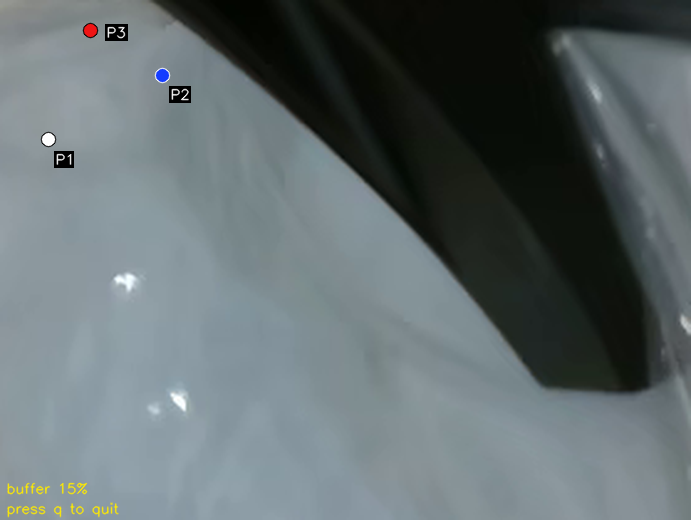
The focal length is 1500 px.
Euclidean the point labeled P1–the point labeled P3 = 2.5 cm
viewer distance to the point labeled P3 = 32.3 cm
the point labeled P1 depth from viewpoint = 32.0 cm
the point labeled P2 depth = 31.1 cm
